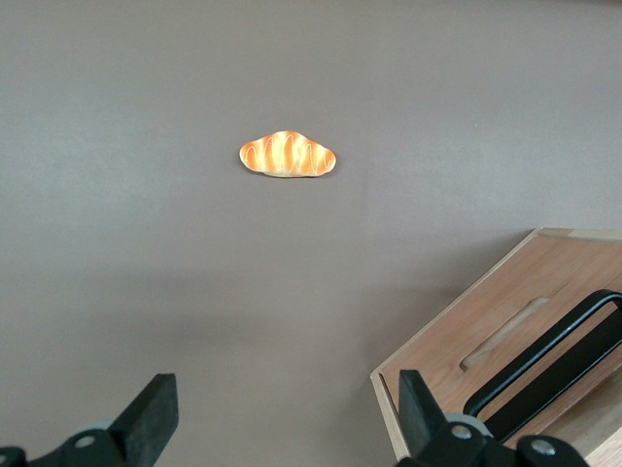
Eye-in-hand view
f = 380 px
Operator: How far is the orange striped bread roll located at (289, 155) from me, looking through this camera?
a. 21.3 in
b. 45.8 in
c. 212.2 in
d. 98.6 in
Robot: a. 21.3 in
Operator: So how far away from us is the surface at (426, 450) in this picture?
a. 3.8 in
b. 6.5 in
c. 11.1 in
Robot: a. 3.8 in
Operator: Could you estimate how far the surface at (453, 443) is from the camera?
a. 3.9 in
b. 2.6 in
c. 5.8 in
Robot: a. 3.9 in
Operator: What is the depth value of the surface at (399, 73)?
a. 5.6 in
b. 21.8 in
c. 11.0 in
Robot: b. 21.8 in
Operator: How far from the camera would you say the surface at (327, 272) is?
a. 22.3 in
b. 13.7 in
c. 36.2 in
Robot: a. 22.3 in
